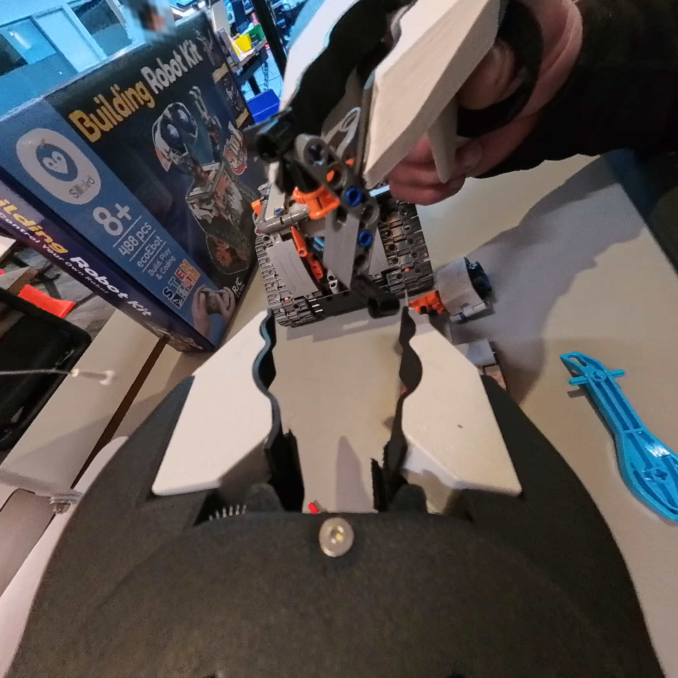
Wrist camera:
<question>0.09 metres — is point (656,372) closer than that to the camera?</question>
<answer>No.</answer>
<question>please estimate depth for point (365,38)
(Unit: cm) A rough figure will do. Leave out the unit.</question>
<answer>11</answer>
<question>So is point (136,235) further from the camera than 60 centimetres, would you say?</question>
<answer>No.</answer>
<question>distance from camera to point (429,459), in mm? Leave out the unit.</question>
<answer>66</answer>
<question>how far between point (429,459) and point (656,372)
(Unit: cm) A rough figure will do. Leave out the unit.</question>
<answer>20</answer>
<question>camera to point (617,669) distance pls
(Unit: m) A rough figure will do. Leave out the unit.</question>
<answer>0.04</answer>
